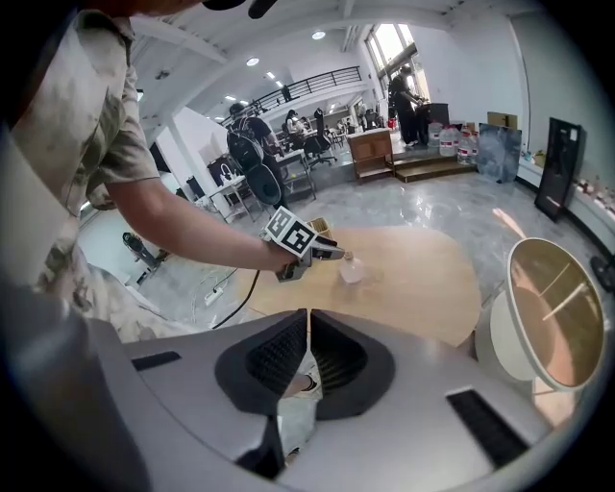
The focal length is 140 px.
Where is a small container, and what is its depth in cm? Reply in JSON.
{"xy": [351, 269], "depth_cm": 45.0}
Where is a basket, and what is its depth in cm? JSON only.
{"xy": [319, 224], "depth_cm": 70.0}
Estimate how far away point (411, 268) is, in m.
0.427
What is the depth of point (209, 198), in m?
2.443
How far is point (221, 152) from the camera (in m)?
3.358
